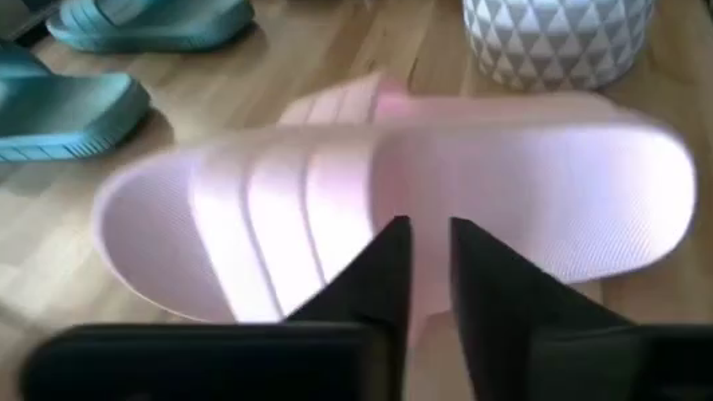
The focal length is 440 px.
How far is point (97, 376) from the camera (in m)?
0.035
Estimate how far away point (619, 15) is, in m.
0.263
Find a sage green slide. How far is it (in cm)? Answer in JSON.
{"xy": [133, 14], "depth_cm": 46.9}
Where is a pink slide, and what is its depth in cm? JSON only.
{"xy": [237, 219], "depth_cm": 15.6}
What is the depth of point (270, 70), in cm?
39.9
